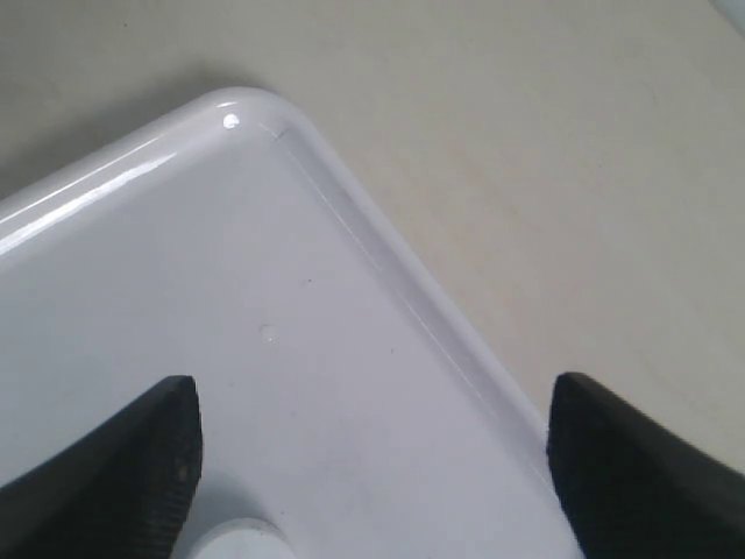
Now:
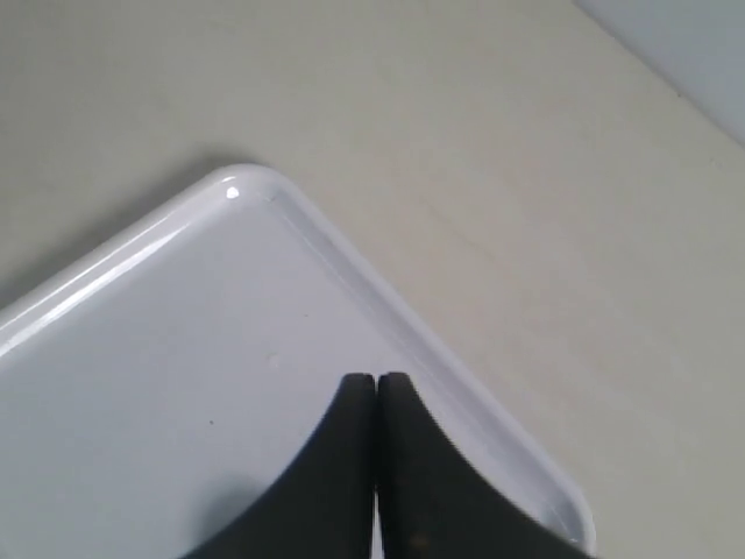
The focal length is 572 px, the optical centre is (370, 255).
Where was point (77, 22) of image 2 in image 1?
out of view
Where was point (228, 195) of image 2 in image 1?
[226, 123]
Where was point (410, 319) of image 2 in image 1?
[433, 296]
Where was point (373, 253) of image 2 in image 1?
[395, 212]
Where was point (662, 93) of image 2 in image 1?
out of view
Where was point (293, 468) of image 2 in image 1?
on the gripper
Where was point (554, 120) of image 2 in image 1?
[619, 76]
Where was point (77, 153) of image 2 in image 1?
[43, 51]
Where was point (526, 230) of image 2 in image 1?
[576, 202]
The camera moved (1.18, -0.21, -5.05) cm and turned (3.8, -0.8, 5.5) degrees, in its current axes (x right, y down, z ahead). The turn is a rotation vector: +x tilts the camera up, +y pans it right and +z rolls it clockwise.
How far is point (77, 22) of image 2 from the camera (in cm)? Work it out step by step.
In image 1: out of view, so can't triangulate
Depth by eye: about 31.1 cm
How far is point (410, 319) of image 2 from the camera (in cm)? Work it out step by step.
In image 1: (433, 296)
Lens distortion: small
With the camera's turn undone = (433, 296) rotated by (-3.8, 0.8, -5.5) degrees = (447, 328)
Disparity in x = 447 - 410 = 37 px
Pixels from centre = 447 - 370 = 77 px
Depth = (focal length * move right - pixels from centre * move ahead) / disparity = (572 * 1.18 - 77 * (-5.05)) / 37 = (674.96 - (-388.85)) / 37 = 1063.81 / 37 = 28.8 cm
